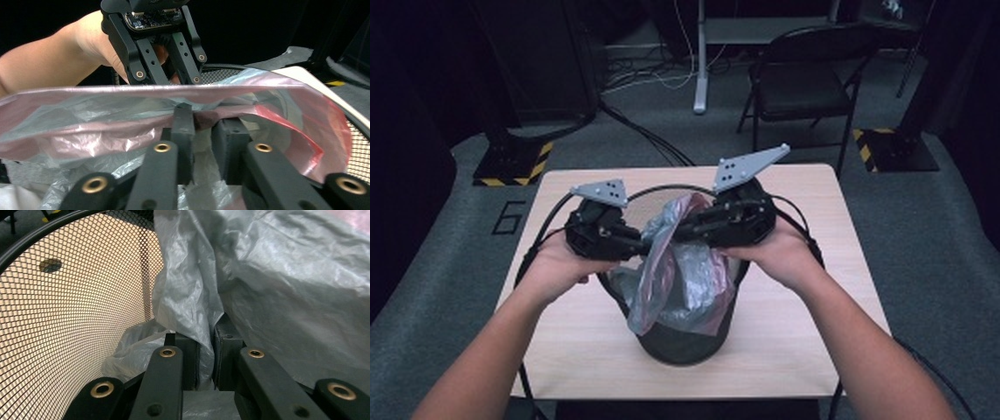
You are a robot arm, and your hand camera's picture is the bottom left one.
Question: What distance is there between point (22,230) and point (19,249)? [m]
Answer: Around 1.73 metres.

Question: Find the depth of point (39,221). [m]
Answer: Around 1.44 metres.

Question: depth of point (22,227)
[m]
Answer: Around 1.37 metres.

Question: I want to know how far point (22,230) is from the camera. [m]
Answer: Around 1.36 metres.

